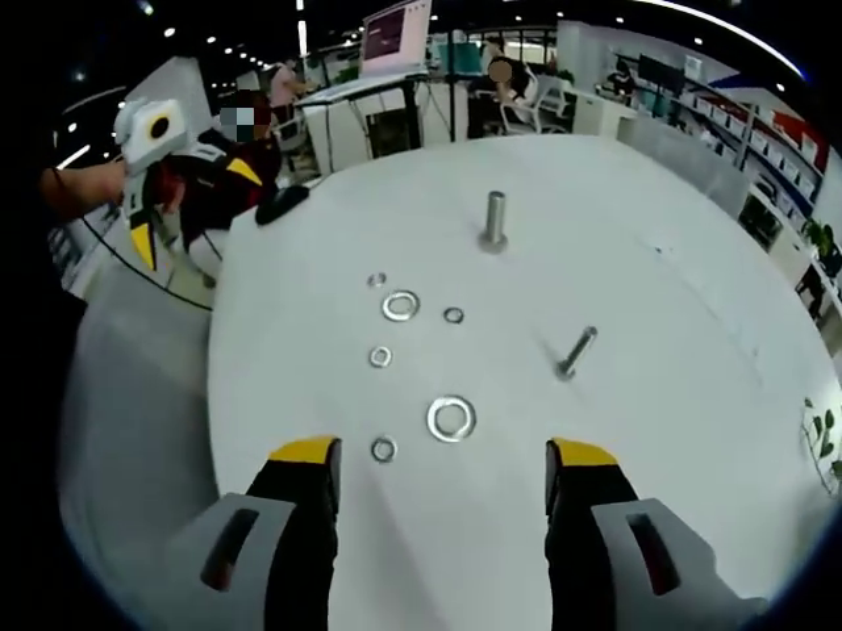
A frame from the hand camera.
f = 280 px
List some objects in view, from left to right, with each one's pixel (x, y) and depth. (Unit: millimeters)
black computer mouse: [284, 200]; 388 mm
white office chair: [291, 136]; 2182 mm
metal washer: [380, 356]; 228 mm
metal washer: [388, 313]; 255 mm
metal washer: [455, 316]; 248 mm
metal washer: [470, 414]; 194 mm
metal bolt: [494, 239]; 284 mm
white office chair: [545, 115]; 2544 mm
metal bolt: [566, 368]; 198 mm

